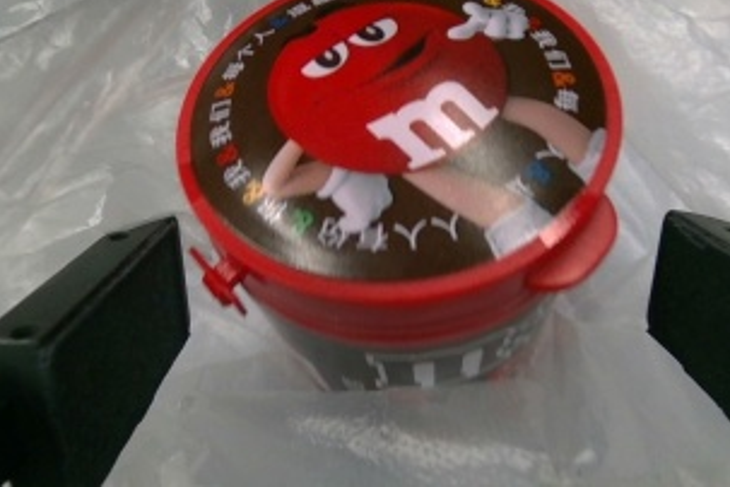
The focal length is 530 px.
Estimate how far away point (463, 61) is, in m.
0.076
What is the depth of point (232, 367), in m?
0.132
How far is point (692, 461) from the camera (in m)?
0.111
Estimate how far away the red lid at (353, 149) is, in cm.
7.3
